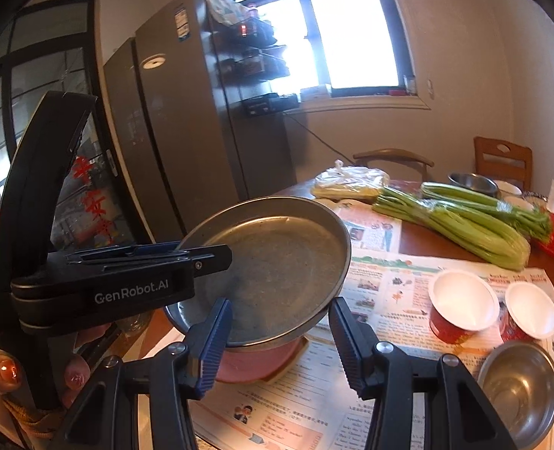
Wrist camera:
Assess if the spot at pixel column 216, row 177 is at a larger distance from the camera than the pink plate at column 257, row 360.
yes
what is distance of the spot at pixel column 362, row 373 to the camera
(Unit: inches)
2.5 in
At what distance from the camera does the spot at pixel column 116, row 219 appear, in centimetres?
145.2 cm
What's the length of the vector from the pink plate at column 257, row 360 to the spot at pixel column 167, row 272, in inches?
7.3 in
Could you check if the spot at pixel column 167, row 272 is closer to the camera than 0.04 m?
no
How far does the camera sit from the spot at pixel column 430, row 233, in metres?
0.425 m
